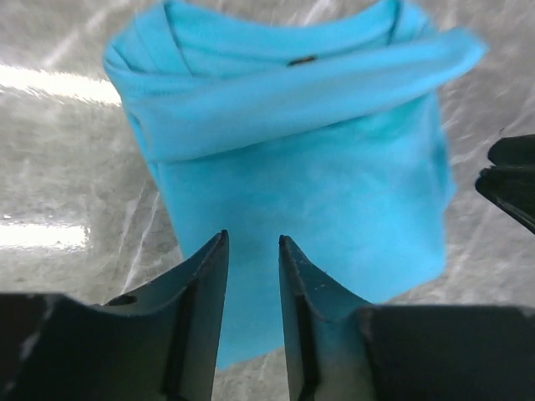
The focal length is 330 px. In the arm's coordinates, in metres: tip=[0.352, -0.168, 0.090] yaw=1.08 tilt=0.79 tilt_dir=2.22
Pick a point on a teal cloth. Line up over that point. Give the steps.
Teal cloth: at (322, 152)
Spot straight below the gripper: (226, 219)
Offset right in the image ≈ 0.065 m
Offset up in the image ≈ 0.038 m
Image right, in the arm's axes = (cos(yaw), sin(yaw)) = (cos(1.08), sin(1.08)) = (0.471, 0.882)
Image up, in the arm's axes = (-sin(yaw), cos(yaw)) = (-0.882, 0.471)
Move = offset right × image right + offset up × image up = 0.065 × (0.471, 0.882) + 0.038 × (-0.882, 0.471) = (-0.003, 0.075) m
New position = tip + move = (0.352, -0.168) + (-0.003, 0.075) = (0.349, -0.093) m
Length of the move = √((-0.003)² + 0.075²) = 0.075 m
Lined up already (within 0.02 m)? 0.075 ≥ 0.02, so no
